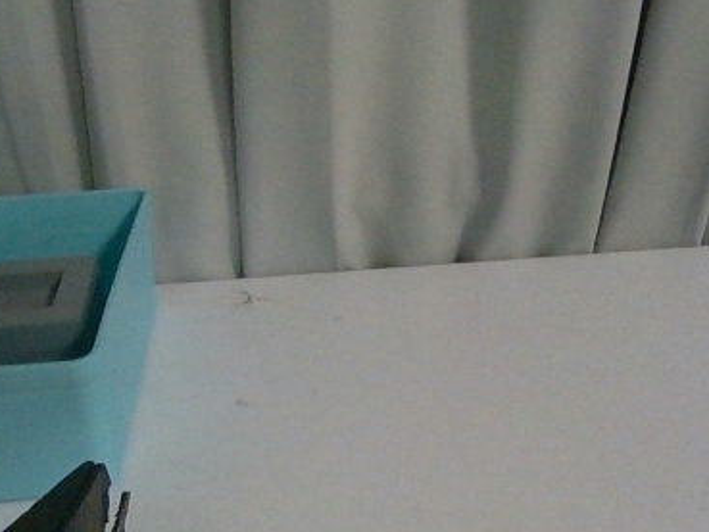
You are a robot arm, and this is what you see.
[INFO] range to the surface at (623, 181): 68.7 cm.
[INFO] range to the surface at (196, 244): 66.7 cm.
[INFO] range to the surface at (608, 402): 53.6 cm.
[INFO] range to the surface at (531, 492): 46.1 cm.
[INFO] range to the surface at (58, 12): 55.8 cm.
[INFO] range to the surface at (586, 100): 63.2 cm.
